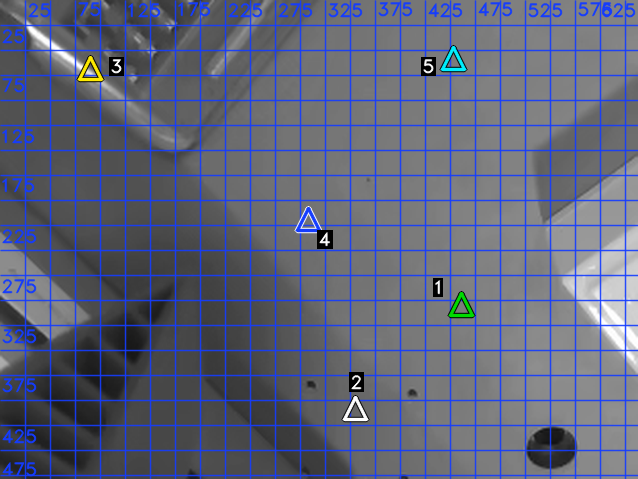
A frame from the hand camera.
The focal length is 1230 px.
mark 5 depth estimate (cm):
38.3
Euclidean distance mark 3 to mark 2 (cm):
15.0
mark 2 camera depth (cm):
43.9
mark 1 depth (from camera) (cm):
41.8
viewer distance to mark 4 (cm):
41.0
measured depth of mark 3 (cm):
37.8
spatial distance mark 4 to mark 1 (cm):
6.0
